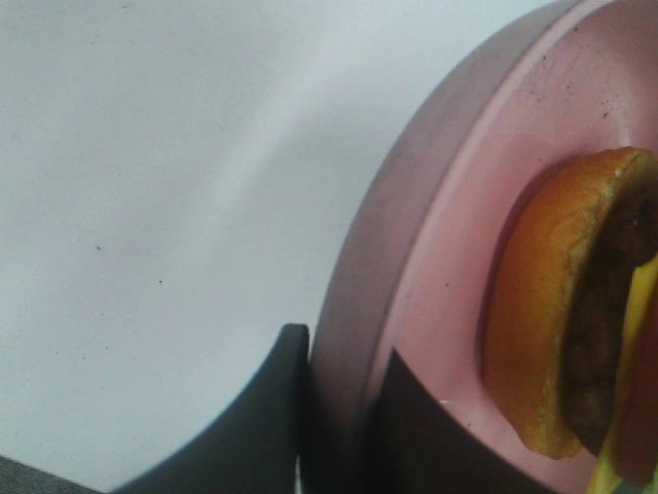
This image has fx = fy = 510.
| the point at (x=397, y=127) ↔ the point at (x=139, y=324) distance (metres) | 0.198 |
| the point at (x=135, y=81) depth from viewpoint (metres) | 0.237 |
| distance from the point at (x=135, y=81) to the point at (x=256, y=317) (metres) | 0.136 |
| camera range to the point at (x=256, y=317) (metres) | 0.288 |
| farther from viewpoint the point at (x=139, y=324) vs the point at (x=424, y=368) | point at (x=139, y=324) |
